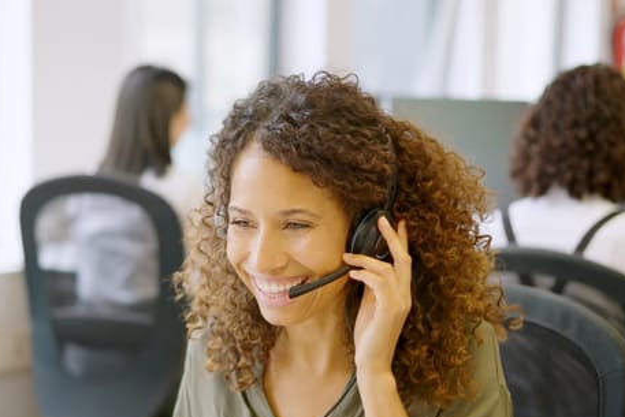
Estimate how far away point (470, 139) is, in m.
2.90
